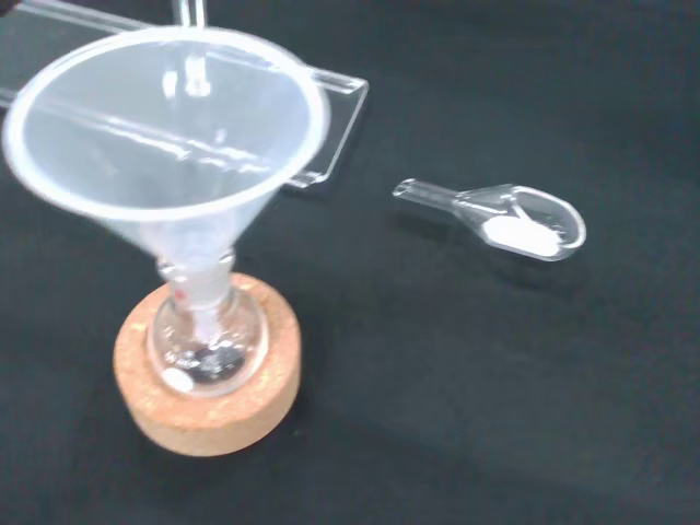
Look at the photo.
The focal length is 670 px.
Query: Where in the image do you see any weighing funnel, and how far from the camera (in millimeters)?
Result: <499, 217>, 374 millimetres
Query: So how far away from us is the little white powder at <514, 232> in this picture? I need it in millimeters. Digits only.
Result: 372
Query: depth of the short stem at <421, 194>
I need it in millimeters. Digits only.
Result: 389
